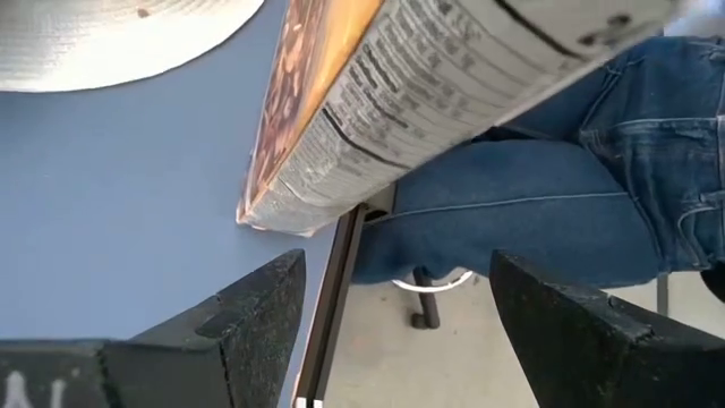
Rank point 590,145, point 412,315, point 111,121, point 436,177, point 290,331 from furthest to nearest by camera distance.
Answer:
point 412,315 > point 590,145 > point 436,177 > point 111,121 > point 290,331

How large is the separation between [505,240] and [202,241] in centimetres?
28.8

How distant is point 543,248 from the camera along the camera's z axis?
386 millimetres

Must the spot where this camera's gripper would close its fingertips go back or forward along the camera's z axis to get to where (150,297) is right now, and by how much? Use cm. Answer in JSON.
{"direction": "forward", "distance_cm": 12.1}

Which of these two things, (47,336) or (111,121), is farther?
(111,121)

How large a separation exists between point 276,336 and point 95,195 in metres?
0.213

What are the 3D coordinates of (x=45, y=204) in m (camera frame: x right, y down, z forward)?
(-0.194, -0.002, 0.220)

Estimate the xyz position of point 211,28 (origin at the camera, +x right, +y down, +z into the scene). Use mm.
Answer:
(-117, -136, 276)

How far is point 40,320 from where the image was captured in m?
0.208

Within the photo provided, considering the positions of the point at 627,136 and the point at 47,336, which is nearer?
the point at 47,336

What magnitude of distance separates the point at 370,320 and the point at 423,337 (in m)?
0.170

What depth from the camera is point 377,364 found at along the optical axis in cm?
99.4

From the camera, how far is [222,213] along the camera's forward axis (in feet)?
0.845

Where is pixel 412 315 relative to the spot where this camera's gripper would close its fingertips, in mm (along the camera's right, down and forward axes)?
(128, 295, 956)

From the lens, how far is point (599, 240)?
1.308 feet

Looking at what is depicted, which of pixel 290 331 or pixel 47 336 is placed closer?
pixel 290 331

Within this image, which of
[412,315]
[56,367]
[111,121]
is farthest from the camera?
[412,315]

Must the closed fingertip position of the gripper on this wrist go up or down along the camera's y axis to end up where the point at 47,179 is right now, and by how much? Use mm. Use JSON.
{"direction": "up", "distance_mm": 36}

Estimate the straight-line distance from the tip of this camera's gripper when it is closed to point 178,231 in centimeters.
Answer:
19.1

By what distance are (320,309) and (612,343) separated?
0.739ft

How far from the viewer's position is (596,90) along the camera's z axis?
46.6cm

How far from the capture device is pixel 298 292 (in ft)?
0.347

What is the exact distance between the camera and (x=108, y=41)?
0.818ft

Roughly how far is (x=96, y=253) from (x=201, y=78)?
0.140 metres

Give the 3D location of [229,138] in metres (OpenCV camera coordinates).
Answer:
(-0.101, -0.051, 0.270)

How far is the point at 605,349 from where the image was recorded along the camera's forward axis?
0.208ft
